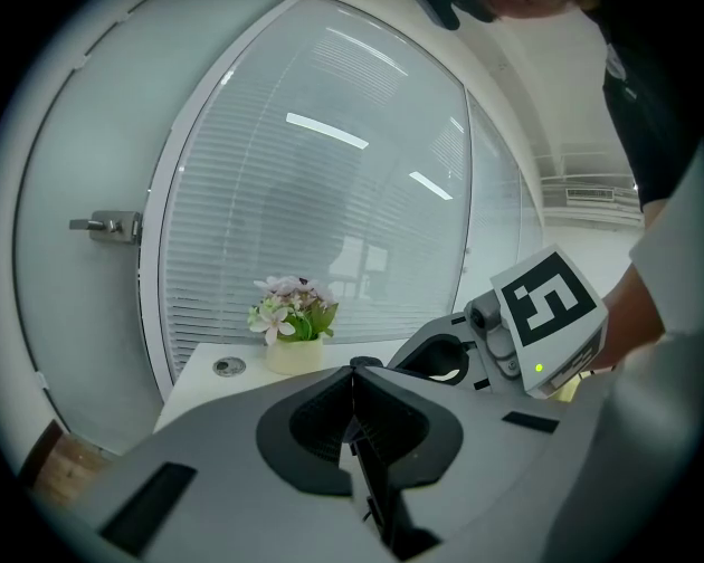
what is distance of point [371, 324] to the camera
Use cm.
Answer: 54.0 centimetres
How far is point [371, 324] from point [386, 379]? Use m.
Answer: 0.464 metres
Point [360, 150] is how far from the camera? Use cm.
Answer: 42.6 centimetres
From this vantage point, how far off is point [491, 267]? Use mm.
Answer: 856 millimetres
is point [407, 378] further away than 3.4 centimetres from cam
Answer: yes
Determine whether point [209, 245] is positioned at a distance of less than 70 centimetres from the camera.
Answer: yes
